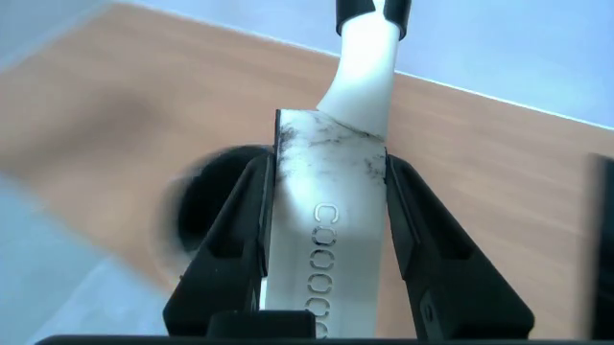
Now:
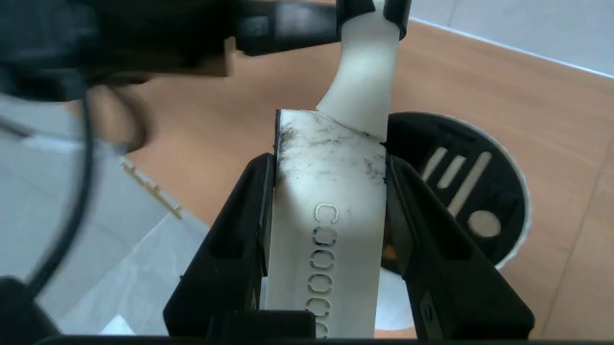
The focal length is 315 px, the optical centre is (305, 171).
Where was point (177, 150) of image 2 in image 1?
[90, 187]
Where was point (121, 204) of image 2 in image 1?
[56, 243]
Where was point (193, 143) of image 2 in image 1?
[106, 179]
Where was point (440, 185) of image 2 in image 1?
hidden
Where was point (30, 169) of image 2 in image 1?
out of view
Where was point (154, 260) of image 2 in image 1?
[99, 297]
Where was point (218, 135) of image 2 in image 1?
[131, 170]
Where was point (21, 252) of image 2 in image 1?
out of view
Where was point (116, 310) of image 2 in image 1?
out of view
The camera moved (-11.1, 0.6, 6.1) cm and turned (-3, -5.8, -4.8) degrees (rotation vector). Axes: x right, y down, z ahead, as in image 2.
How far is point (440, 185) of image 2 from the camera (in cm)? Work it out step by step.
In image 1: hidden, so can't triangulate
Depth ~ 23.8 cm
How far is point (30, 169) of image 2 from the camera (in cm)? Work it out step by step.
In image 1: out of view, so can't triangulate
Depth ~ 91.1 cm
